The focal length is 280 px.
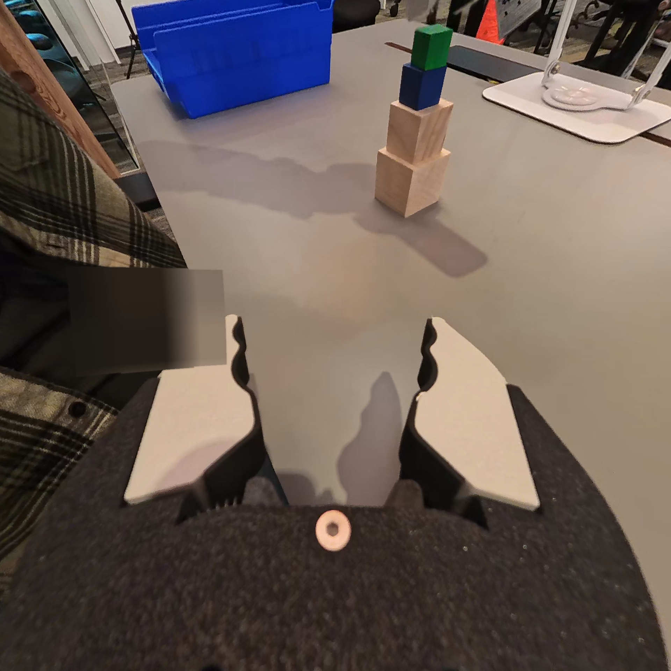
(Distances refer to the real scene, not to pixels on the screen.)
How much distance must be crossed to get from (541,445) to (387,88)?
25.14 inches

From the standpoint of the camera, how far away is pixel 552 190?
31.6cm

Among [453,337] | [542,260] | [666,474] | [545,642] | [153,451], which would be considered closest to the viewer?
[545,642]

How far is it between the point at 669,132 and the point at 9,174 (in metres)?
0.73

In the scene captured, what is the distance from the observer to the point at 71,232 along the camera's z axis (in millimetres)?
263

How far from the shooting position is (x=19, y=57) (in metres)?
0.52

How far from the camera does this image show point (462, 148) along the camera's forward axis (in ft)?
1.24

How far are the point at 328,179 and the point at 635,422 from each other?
364 millimetres

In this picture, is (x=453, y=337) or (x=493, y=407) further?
(x=453, y=337)

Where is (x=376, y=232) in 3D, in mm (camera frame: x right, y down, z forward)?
(43, -106, 292)

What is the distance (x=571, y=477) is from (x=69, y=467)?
296 mm

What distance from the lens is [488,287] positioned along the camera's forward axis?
246 millimetres

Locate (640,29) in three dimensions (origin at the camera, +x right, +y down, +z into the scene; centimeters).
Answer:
(138.6, -139.1, 127.8)

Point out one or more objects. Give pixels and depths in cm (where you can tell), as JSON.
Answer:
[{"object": "clear stand", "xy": [581, 105]}, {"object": "big plain wooden cube", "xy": [410, 183], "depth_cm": 27.1}, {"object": "green cube", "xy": [431, 48], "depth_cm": 20.8}, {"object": "blue cube", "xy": [421, 86], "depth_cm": 22.5}, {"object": "grey table", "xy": [544, 290], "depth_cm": 24.1}, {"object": "smaller plain wooden cube", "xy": [419, 132], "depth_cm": 24.2}]

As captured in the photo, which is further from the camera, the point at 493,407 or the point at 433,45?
the point at 433,45

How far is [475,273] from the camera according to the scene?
25.5 centimetres

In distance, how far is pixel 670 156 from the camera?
0.34 m

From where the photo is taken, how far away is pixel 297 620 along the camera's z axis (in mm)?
40
